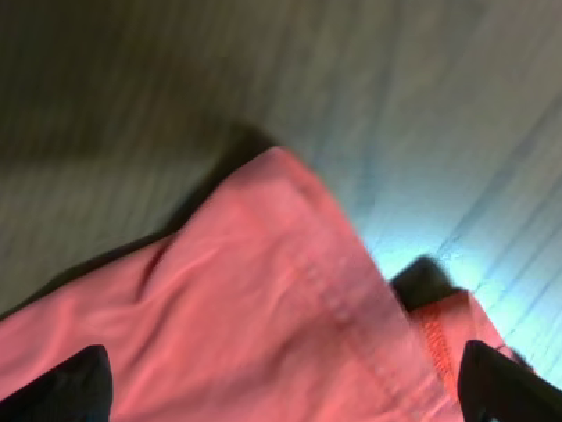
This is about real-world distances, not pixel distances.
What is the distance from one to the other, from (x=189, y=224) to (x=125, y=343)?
53 millimetres

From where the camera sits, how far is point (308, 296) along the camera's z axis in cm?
17.2

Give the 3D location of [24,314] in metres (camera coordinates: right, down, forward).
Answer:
(-0.092, 0.037, 0.160)

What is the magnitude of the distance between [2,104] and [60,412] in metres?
0.110

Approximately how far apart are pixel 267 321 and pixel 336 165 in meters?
0.065

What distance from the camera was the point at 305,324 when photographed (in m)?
0.175

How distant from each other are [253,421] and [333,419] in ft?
0.110

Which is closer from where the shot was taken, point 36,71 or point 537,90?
point 36,71

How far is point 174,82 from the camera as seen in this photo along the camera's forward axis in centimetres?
14.9

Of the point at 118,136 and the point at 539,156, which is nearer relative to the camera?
the point at 118,136

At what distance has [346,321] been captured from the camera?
0.175m

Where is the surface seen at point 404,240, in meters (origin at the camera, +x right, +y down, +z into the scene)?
(0.048, 0.012, 0.174)

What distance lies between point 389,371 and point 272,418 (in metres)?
0.052

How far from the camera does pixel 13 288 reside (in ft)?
0.515

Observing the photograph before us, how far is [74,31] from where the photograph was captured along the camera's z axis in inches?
5.56

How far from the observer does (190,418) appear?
0.179m

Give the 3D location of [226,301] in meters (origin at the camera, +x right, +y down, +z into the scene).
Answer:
(-0.020, 0.034, 0.169)

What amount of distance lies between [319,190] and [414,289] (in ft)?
0.192

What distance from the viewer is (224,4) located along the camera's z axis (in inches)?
5.73

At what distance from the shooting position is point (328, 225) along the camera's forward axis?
166 mm
